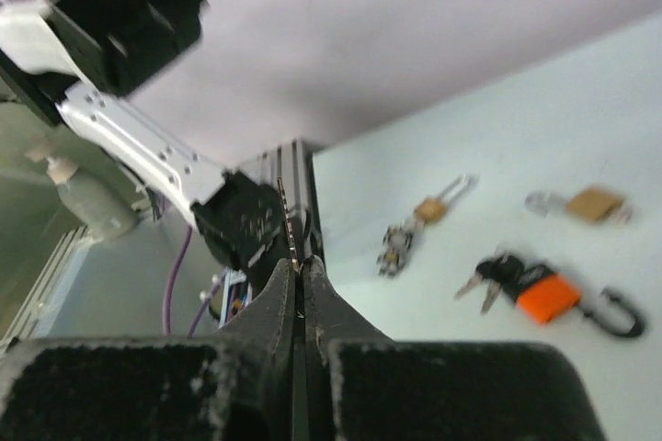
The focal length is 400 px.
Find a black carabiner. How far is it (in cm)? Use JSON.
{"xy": [622, 314], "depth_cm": 30.7}
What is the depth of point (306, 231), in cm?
52.4
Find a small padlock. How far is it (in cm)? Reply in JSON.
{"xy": [428, 210], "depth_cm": 45.6}
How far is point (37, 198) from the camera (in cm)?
220.3
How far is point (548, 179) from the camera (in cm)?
42.6
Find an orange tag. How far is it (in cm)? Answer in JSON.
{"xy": [545, 295], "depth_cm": 32.2}
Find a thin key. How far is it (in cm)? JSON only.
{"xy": [285, 220], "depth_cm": 43.7}
